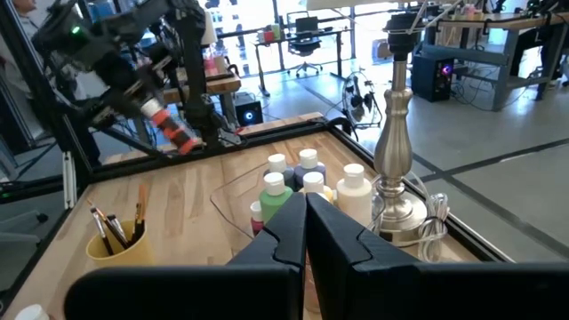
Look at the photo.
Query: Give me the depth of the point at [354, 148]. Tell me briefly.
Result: Measured from the camera, the point at [354, 148] is 78.6cm away.
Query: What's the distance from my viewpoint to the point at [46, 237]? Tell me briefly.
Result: Along the camera's viewing axis, the point at [46, 237] is 61.1cm out.
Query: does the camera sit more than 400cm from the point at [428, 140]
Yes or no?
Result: No
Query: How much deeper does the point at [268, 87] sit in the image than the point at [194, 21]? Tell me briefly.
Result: In this image, the point at [268, 87] is behind the point at [194, 21] by roughly 369.1cm.
